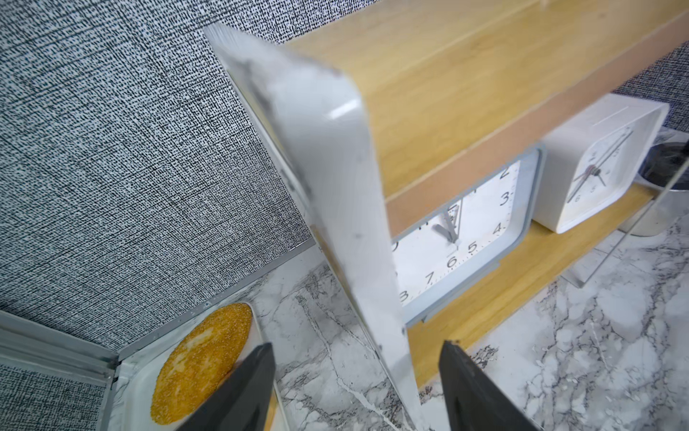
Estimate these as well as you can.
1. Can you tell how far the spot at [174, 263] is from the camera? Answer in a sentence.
From where the picture was taken, the spot at [174, 263] is about 43.5 centimetres away.
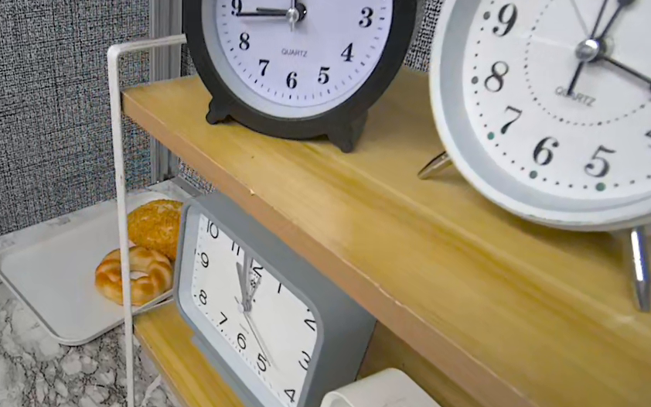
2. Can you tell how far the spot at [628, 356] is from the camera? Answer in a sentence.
From where the picture was taken, the spot at [628, 356] is about 17.7 centimetres away.
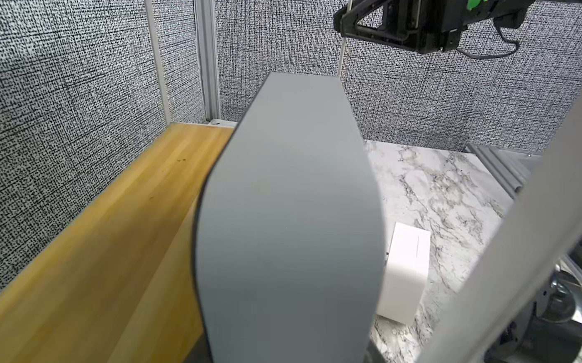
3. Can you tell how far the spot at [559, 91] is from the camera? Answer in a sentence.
From where the picture was taken, the spot at [559, 91] is about 68.8 centimetres away.
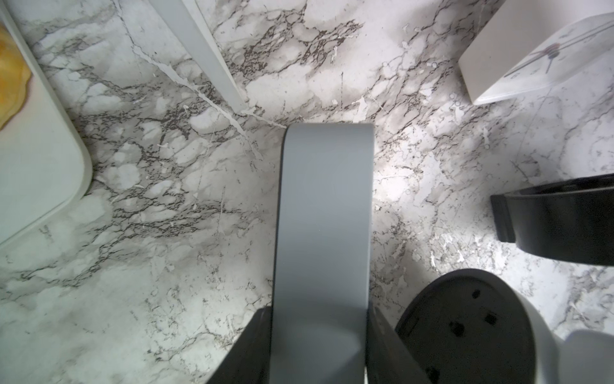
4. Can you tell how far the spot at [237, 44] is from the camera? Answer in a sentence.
From where the picture was taken, the spot at [237, 44] is about 19.3 centimetres away.
